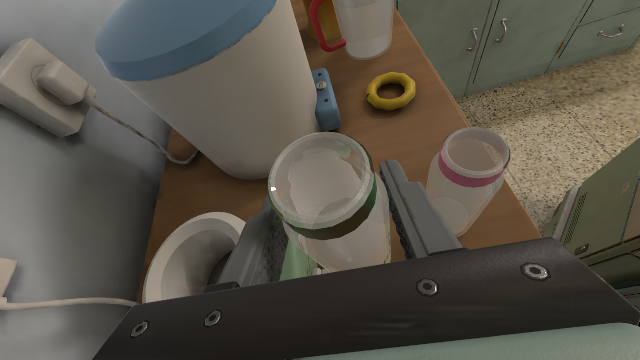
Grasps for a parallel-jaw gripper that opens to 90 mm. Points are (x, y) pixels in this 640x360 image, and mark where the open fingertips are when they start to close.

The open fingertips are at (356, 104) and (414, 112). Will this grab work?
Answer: No

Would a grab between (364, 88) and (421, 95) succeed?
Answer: Yes

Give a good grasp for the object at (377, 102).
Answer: [[361, 97], [421, 91]]

